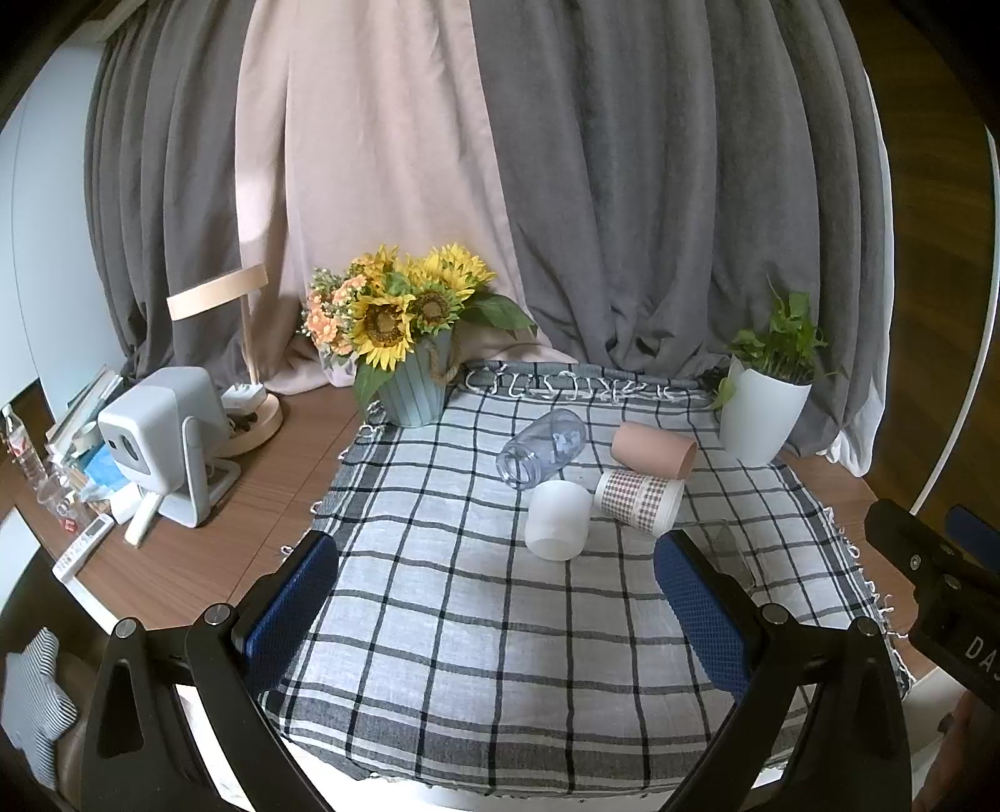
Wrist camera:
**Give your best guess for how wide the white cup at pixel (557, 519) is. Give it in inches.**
2.5 in.

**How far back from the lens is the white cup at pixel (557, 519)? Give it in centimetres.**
36.1 cm.

